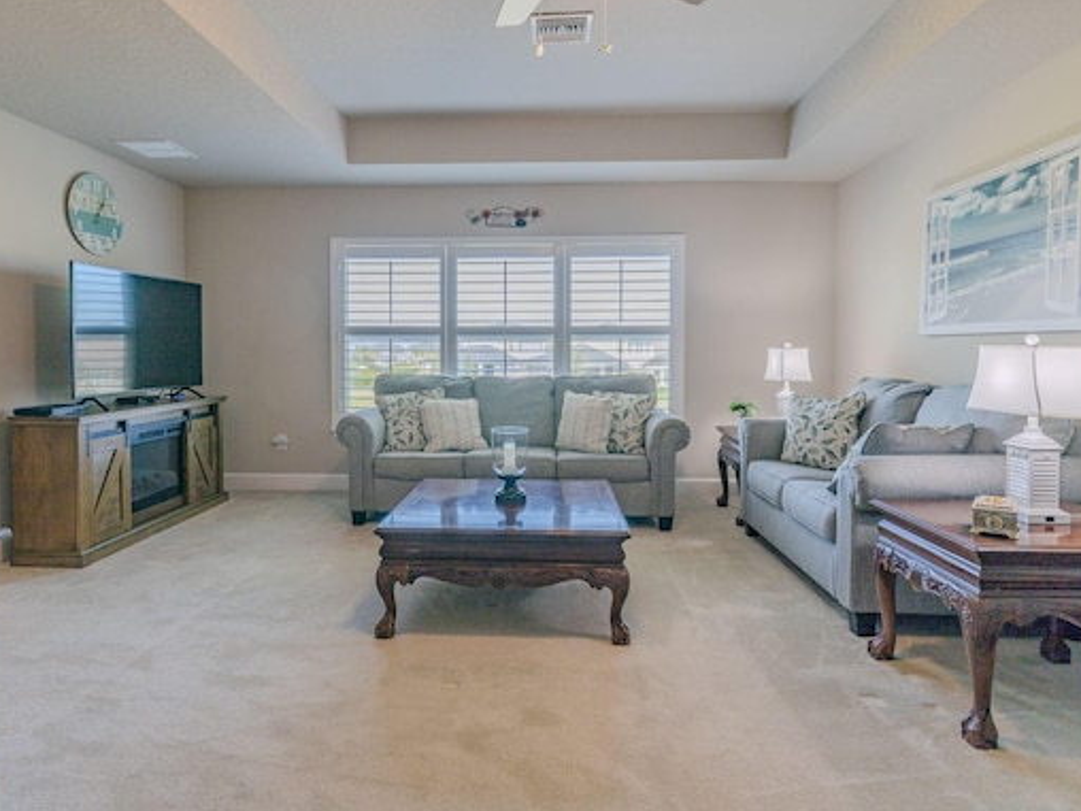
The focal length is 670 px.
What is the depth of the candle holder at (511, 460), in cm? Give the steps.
Endpoints: (509, 425), (509, 504)
Real span ~ 37.4 cm
Apparent span = 504 - 425 = 79 px
Depth = focal length * real span / apparent span = 670 * 37.4 / 79 = 317.2 cm
